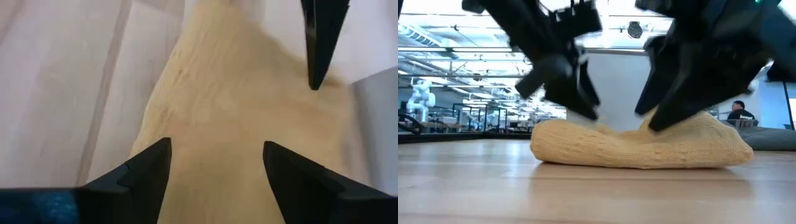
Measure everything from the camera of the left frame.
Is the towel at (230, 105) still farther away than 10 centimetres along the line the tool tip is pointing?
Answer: No.
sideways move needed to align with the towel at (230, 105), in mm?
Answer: 15 millimetres to the right.
